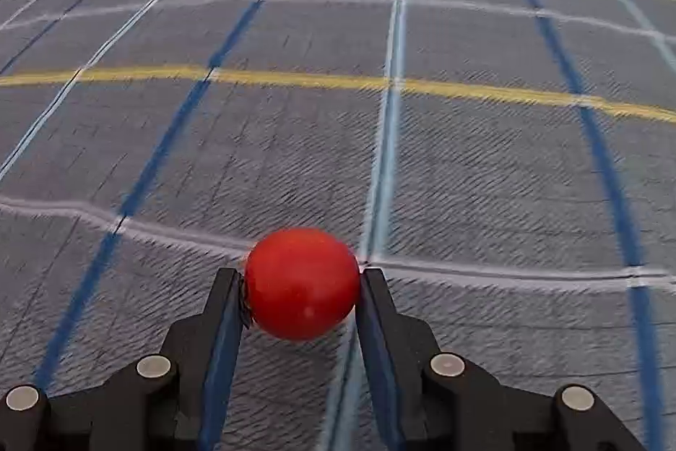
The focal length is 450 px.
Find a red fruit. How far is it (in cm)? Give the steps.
Pixel: (300, 272)
Opposite edges: (245, 284), (358, 284)
Span in pixels = 358 - 245 = 113 px
Actual span ≈ 2.8 cm
Depth = focal length × actual span / span in pixels = 450 × 2.8 / 113 = 11.2 cm
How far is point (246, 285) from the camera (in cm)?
11.0
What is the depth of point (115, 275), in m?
0.158
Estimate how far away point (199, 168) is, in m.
0.195
